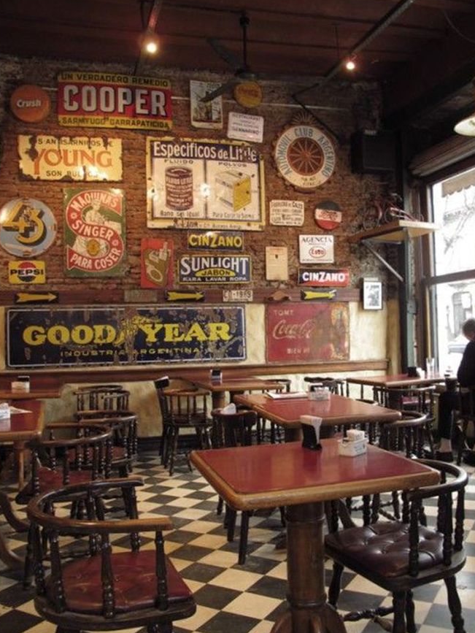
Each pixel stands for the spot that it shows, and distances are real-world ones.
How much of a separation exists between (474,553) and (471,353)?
266cm

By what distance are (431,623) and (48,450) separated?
275 centimetres

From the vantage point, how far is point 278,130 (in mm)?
7705

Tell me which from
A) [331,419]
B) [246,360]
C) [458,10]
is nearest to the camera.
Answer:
[331,419]

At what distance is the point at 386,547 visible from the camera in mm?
2333

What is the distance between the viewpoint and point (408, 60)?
7.43 meters

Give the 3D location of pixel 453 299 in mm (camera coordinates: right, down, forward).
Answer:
(2809, -218, 7637)

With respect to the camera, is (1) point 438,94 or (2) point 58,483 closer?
(2) point 58,483

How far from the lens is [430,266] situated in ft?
26.0

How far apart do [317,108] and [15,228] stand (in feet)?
13.7

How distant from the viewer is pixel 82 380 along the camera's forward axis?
695cm

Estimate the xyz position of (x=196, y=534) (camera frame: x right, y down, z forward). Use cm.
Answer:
(-28, 151, 412)

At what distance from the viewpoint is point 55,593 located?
1849mm

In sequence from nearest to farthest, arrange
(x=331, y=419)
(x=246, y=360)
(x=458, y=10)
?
(x=331, y=419) → (x=458, y=10) → (x=246, y=360)

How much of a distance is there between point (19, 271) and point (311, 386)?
3.90 m

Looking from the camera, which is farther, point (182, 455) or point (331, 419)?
point (182, 455)

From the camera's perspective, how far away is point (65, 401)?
6.97 m

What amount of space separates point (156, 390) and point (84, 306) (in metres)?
1.31

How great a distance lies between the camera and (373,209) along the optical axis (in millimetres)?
7905

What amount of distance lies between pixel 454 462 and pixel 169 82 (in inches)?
219

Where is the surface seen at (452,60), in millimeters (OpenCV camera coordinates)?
(2411, -2869, 6592)

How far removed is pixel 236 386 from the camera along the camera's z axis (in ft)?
19.3

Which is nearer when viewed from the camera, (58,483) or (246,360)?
(58,483)
